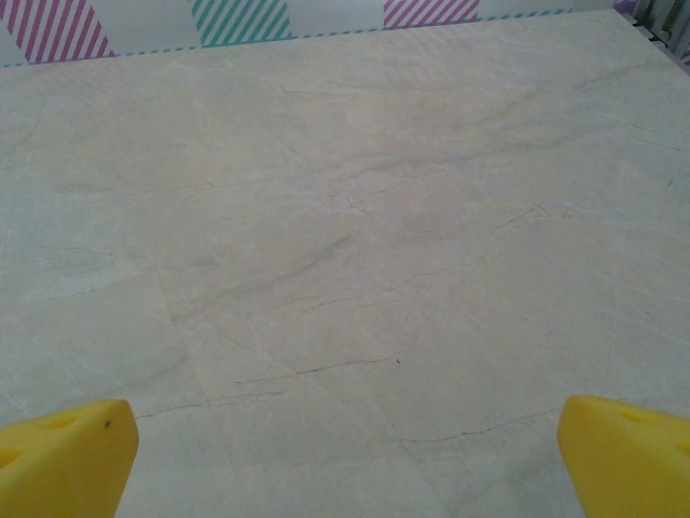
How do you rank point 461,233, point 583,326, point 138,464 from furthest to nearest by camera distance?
point 461,233 → point 583,326 → point 138,464

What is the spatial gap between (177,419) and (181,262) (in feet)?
0.27

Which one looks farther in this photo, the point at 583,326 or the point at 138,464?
the point at 583,326

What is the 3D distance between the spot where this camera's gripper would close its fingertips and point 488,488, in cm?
8.0

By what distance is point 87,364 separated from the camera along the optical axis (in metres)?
0.18

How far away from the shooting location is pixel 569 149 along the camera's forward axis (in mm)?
250

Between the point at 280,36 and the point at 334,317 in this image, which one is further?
the point at 280,36

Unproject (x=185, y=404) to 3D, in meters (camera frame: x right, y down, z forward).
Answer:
(-0.062, 0.057, 0.169)

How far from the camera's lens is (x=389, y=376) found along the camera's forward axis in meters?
0.17

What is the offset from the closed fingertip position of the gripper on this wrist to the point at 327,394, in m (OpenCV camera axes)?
(-0.007, 0.018, 0.074)

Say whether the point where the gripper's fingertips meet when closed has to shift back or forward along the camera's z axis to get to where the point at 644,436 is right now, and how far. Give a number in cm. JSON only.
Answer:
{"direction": "back", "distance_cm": 2.2}

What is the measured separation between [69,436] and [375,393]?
112 mm

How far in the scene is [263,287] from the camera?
203 mm

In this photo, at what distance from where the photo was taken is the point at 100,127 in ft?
1.01

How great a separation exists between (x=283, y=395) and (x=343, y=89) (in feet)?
0.77

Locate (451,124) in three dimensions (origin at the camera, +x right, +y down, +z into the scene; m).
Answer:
(0.073, -0.089, 0.276)

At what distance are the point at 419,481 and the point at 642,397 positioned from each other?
0.293 feet

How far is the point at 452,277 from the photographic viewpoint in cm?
19.8

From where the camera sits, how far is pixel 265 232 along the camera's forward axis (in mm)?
227

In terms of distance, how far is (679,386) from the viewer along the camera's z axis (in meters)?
0.16

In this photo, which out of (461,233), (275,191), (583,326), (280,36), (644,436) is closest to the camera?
(644,436)

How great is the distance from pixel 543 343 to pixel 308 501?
110 mm

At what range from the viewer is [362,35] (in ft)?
1.22

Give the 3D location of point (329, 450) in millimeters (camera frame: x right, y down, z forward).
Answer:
(-4, 69, 153)

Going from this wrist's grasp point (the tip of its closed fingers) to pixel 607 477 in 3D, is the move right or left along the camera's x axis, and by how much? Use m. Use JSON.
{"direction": "right", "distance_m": 0.048}

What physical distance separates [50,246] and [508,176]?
0.26 meters
